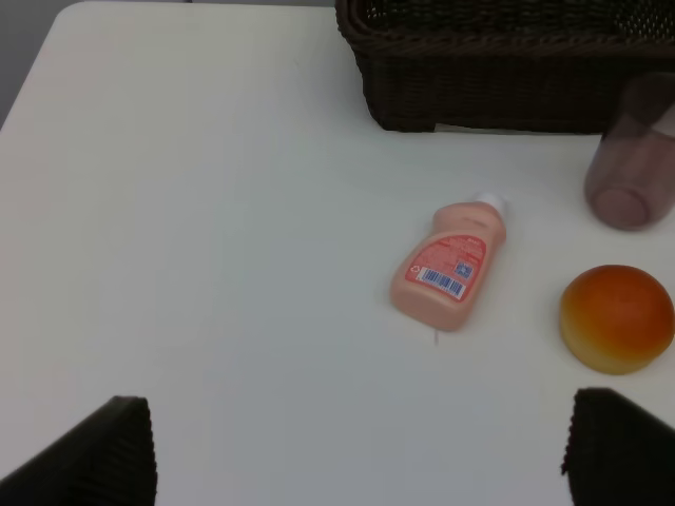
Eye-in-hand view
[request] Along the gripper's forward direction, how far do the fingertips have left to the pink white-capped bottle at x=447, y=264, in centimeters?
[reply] The pink white-capped bottle at x=447, y=264: 28.6 centimeters.
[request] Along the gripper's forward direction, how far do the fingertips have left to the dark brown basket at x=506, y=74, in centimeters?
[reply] The dark brown basket at x=506, y=74: 39.4 centimeters.
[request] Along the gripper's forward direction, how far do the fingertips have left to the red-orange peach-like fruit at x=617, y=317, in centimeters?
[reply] The red-orange peach-like fruit at x=617, y=317: 24.7 centimeters.
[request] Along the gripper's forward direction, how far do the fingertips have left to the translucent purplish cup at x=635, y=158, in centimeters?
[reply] The translucent purplish cup at x=635, y=158: 32.6 centimeters.
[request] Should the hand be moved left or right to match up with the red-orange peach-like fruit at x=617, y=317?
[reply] Looks like right.
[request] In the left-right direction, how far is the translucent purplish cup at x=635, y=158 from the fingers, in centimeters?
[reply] 19.7 centimeters right, roughly.
